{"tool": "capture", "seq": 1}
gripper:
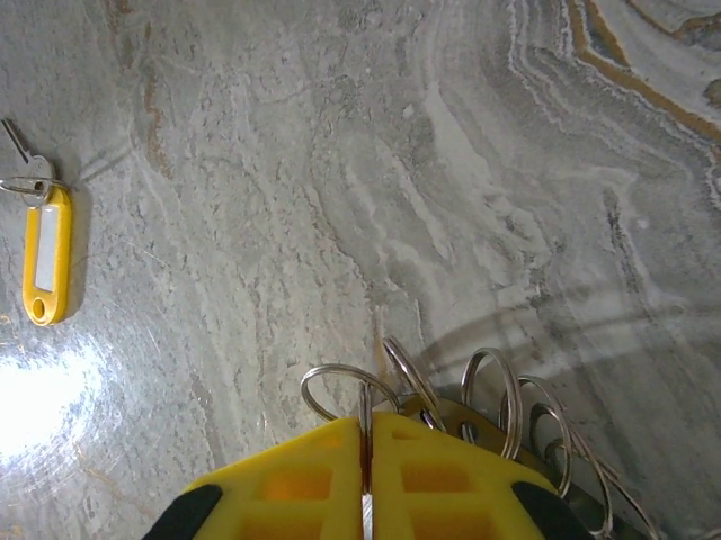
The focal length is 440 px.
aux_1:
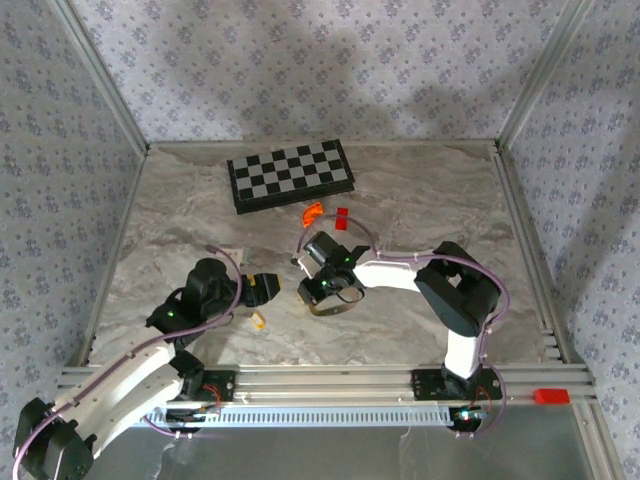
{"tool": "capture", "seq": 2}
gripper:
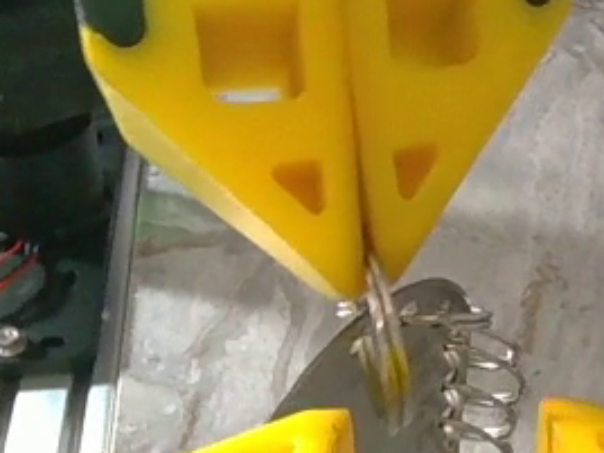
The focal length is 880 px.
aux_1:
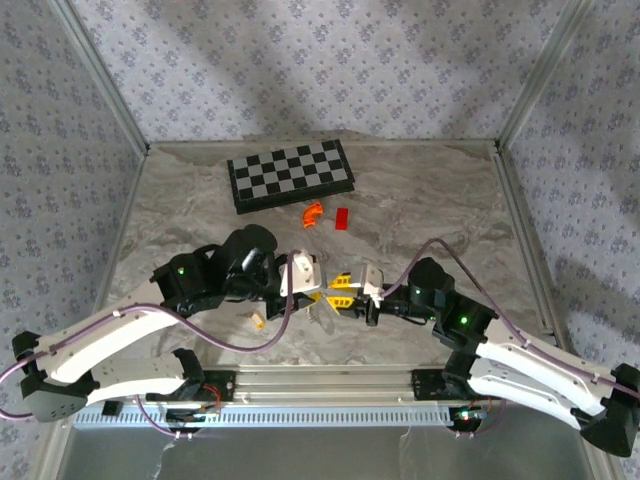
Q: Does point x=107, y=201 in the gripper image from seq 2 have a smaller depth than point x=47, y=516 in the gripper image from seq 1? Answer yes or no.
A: No.
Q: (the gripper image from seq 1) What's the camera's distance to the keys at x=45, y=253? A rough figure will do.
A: Approx. 148 millimeters.
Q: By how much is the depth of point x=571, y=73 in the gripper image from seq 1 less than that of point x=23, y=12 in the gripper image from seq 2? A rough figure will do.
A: 292 millimeters.
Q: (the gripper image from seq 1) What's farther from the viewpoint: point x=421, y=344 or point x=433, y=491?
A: Point x=421, y=344.
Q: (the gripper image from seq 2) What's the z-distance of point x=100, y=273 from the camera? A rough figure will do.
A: Approx. 454 millimeters.
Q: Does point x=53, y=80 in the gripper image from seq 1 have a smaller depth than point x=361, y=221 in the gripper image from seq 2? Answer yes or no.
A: No.
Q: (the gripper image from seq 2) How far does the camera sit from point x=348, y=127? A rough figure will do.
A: Approx. 91 millimeters.
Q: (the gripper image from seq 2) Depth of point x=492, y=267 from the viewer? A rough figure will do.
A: Approx. 465 millimeters.
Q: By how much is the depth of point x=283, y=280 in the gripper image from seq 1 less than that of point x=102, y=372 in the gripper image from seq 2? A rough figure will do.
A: 307 millimeters.
